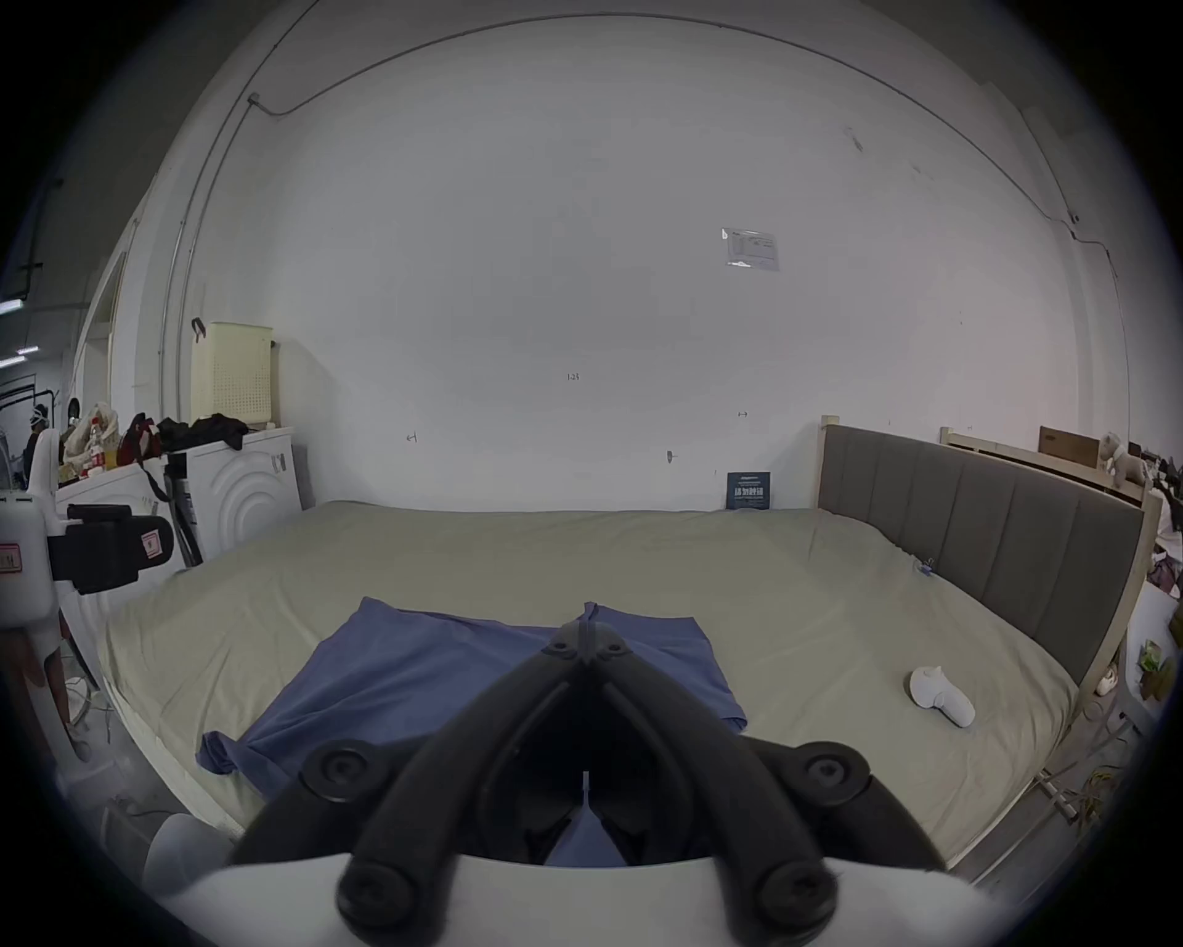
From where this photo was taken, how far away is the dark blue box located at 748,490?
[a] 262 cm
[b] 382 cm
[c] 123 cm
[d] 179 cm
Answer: c
